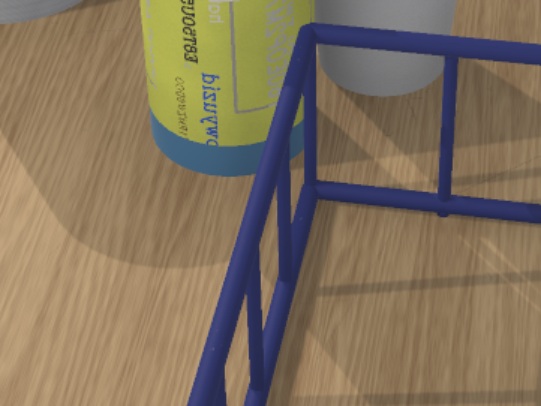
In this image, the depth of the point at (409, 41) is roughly 23 in.
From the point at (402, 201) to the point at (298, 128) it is 2 in.
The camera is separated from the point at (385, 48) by 23 in.
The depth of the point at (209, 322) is 23 in.
